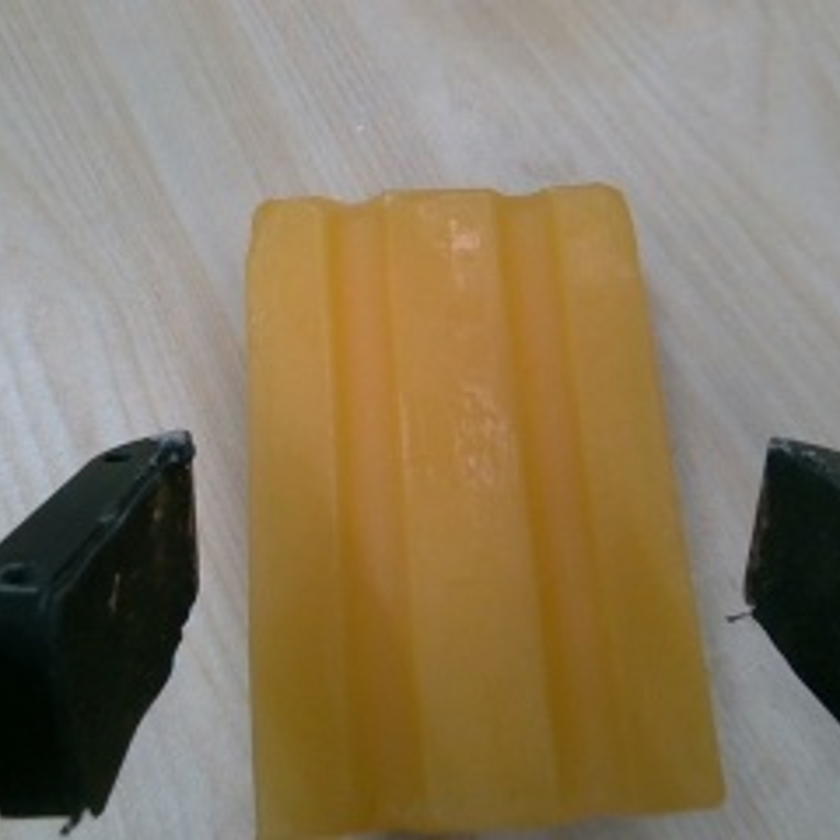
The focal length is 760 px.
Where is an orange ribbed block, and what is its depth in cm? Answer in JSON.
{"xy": [470, 509], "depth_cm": 12.5}
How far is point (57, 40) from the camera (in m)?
0.18
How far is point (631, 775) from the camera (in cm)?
11.7
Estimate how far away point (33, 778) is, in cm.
6.7
